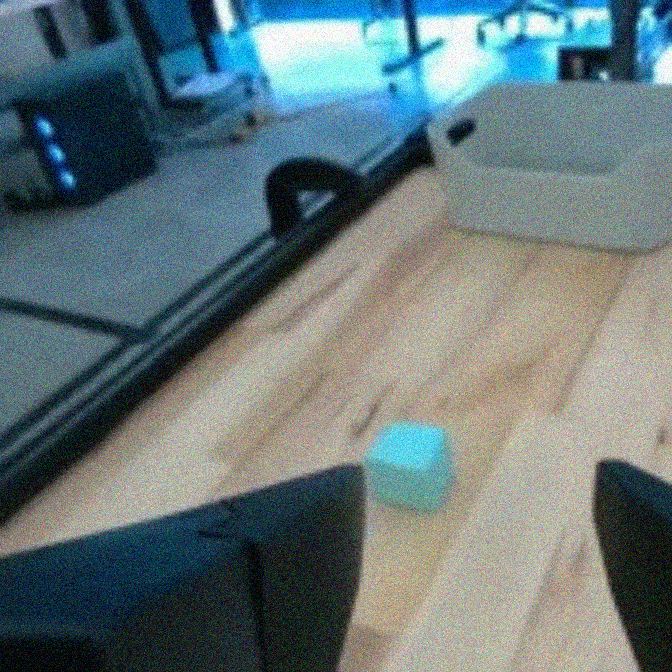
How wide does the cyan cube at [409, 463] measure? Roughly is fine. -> about 4 cm
